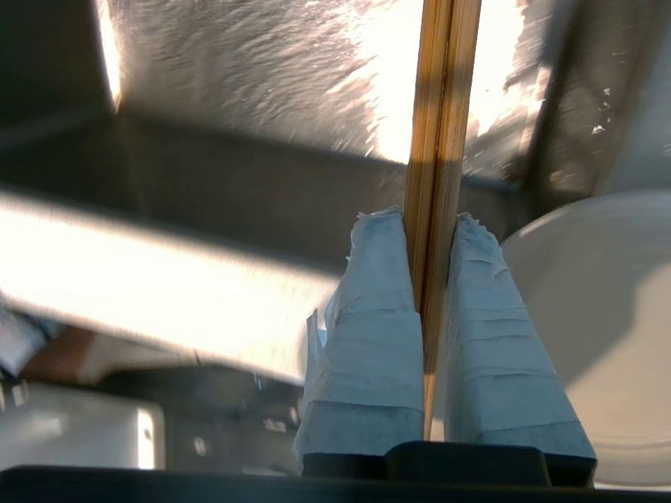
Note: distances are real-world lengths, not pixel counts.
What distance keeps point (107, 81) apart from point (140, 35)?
0.202 ft

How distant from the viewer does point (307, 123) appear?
46.3 centimetres

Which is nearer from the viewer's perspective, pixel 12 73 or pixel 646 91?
pixel 646 91

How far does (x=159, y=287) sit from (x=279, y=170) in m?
0.16

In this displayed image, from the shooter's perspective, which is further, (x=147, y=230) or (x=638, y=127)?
(x=147, y=230)

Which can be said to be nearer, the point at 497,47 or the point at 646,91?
the point at 646,91

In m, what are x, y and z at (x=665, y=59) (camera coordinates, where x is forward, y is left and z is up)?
(0.191, -0.151, 0.089)

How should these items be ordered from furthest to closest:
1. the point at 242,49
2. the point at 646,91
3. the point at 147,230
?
the point at 242,49 → the point at 147,230 → the point at 646,91

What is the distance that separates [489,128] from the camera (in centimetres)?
41.7

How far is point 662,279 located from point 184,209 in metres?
0.33

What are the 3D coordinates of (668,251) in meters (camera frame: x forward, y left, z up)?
(0.217, -0.174, 0.000)

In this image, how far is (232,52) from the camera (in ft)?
1.52

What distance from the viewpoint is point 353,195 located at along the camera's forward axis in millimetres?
410

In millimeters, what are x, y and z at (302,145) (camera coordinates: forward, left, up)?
(471, 32, 109)

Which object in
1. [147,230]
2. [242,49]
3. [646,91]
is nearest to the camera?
[646,91]

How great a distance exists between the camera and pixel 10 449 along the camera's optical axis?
448mm

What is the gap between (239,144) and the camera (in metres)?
0.48

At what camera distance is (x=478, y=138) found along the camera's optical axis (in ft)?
1.39

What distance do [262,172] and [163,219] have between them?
0.11 m

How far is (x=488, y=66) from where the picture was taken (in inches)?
15.76

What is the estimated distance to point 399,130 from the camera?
43.6 centimetres

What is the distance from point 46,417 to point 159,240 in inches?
11.39
